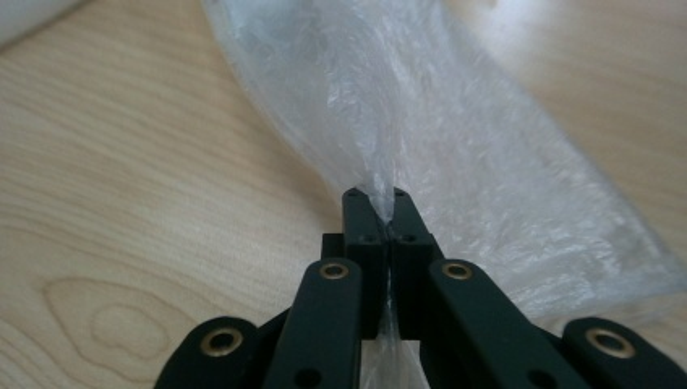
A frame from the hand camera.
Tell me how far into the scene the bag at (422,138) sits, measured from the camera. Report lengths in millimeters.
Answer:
140
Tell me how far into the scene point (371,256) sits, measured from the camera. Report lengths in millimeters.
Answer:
78
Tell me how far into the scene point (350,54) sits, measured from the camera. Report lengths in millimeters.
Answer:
162
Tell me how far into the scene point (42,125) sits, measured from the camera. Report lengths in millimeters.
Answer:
144
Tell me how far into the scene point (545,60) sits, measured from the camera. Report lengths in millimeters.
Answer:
185
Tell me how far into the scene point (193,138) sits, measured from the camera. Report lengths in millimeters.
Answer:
144
